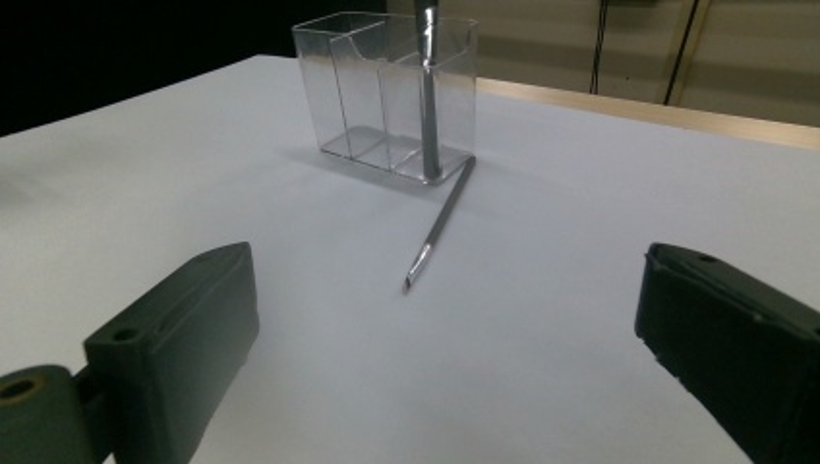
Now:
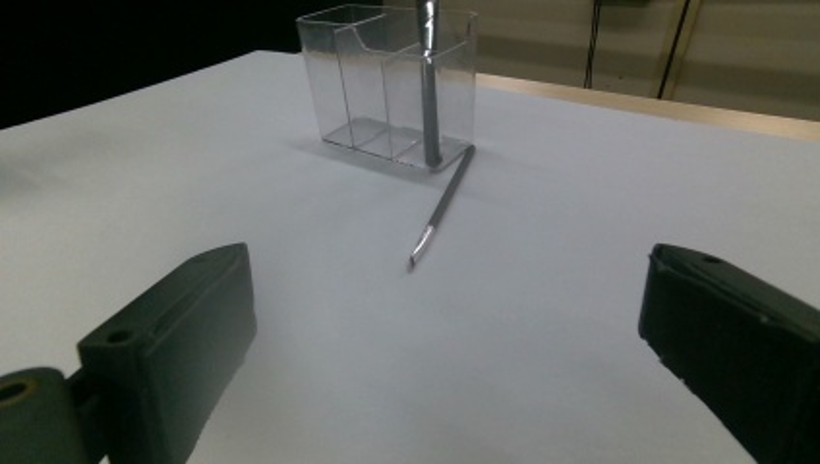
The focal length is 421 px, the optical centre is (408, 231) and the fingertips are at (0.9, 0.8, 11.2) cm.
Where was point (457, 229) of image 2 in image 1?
[457, 240]
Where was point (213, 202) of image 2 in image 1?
[209, 213]
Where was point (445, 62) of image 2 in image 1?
[445, 71]
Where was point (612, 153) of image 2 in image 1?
[616, 165]
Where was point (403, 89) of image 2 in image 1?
[401, 98]
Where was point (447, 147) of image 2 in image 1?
[447, 159]
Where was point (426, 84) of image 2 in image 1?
[424, 94]
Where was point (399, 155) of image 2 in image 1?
[397, 167]
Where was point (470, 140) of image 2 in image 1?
[471, 151]
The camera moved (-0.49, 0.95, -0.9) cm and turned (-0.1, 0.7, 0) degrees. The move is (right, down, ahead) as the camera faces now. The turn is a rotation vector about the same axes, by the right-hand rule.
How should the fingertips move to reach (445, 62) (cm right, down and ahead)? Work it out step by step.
Match in image 1: (445, 71)
Lens distortion: small
Corrected for the turn = (445, 71) rotated by (0.1, -0.7, 0) degrees = (440, 70)
Shift in y = 70 - 62 = 8 px, too small to triangulate
Depth by eye ≈ 27.1 cm
Right of the camera = (x - centre x) · depth / focal length = (445 - 408) · 27.1 / 421 = 2.4 cm
Down from the camera = (y - centre y) · depth / focal length = (62 - 231) · 27.1 / 421 = -10.9 cm
From the fingertips = (right, down, depth) - fingertips = (2.4, -10.9, 27.1) - (0.9, 0.8, 11.2) = (1.5, -11.7, 15.9) cm
If I closed now, would that point be between the fingertips? no
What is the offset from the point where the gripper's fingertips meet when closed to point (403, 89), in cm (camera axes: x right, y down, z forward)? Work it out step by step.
Match in image 1: (401, 98)
Lens distortion: small
Corrected for the turn = (401, 98) rotated by (0.1, -0.7, 0) degrees = (396, 97)
Shift in y = 97 - 89 = 8 px, too small to triangulate
Depth by eye ≈ 28.6 cm
Right of the camera = (x - centre x) · depth / focal length = (403 - 408) · 28.6 / 421 = -0.3 cm
Down from the camera = (y - centre y) · depth / focal length = (89 - 231) · 28.6 / 421 = -9.6 cm
From the fingertips = (right, down, depth) - fingertips = (-0.3, -9.6, 28.6) - (0.9, 0.8, 11.2) = (-1.2, -10.4, 17.4) cm
If I closed now, would that point be between the fingertips? no
